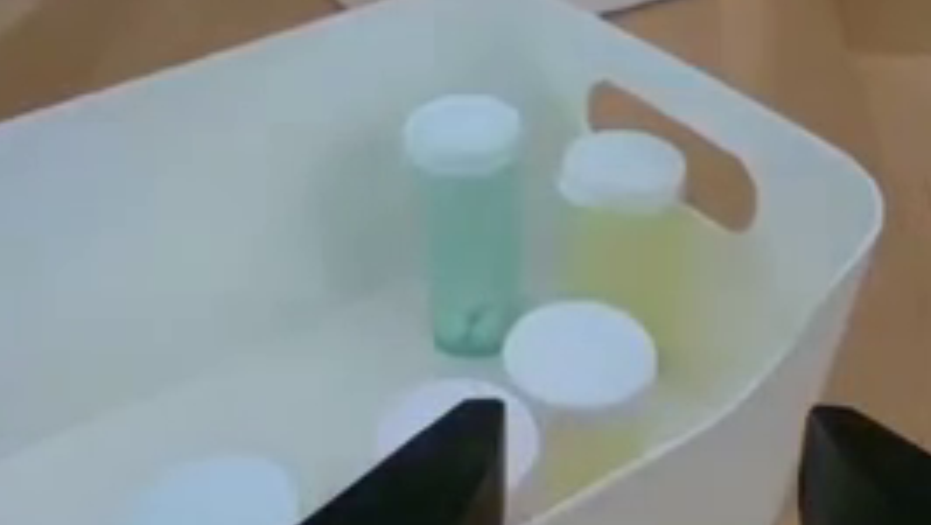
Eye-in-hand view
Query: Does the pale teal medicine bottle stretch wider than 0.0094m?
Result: Yes.
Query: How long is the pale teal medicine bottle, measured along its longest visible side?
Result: 0.067m.
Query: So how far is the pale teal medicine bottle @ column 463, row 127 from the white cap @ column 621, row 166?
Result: 0.039m.
